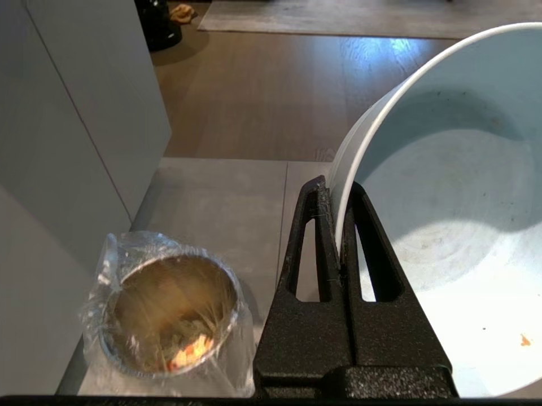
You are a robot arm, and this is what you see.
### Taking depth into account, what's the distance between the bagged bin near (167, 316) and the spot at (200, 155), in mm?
645 millimeters

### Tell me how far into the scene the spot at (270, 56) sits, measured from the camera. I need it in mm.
1675 millimeters

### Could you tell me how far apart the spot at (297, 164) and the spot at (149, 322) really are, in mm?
700 millimeters

